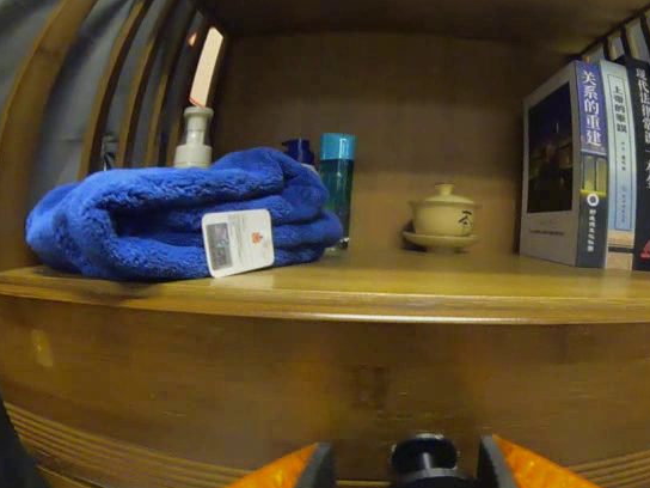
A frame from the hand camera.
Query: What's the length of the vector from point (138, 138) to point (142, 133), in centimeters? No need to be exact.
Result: about 1 cm
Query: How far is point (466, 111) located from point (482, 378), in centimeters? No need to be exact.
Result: about 53 cm
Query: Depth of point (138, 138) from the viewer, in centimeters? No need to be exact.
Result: about 44 cm
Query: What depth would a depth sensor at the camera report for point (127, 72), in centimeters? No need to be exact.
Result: about 39 cm
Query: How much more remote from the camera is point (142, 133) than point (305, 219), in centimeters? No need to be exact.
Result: about 14 cm
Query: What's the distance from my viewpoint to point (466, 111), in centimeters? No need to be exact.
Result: about 55 cm
